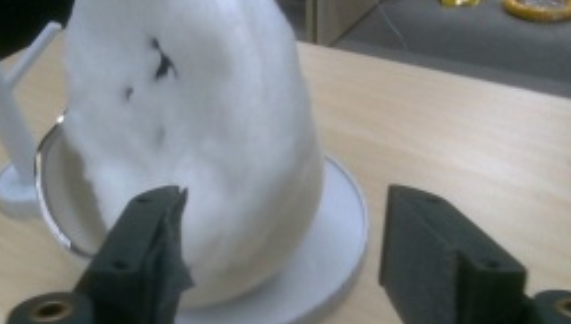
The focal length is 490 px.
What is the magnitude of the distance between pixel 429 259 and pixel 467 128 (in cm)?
31.0

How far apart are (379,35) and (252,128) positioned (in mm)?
1925

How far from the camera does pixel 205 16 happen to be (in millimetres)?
153

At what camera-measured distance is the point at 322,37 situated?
1.846 metres

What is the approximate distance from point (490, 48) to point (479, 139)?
5.374ft

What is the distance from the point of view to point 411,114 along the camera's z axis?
0.387 metres

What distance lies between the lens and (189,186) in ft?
0.544

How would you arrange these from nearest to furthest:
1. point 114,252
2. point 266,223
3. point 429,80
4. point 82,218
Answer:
point 114,252 → point 266,223 → point 82,218 → point 429,80

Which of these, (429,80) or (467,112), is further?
(429,80)

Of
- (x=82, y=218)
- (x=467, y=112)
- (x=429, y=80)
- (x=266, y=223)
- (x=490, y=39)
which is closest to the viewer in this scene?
(x=266, y=223)

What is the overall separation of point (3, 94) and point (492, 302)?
0.296m

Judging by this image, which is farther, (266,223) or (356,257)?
(356,257)

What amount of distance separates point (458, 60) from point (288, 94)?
5.831ft

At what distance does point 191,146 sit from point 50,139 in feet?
0.319

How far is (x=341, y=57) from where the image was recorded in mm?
461

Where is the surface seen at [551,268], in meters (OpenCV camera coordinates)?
(0.140, 0.057, 0.271)

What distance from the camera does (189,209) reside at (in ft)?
0.530

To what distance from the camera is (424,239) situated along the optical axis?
0.283ft

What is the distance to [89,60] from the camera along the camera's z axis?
212 mm

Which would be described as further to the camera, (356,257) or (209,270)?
(356,257)

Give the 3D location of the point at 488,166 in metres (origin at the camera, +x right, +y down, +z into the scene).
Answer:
(0.132, 0.004, 0.338)

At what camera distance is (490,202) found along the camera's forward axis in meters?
0.312

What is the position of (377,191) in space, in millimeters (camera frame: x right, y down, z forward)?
(58, 19, 323)
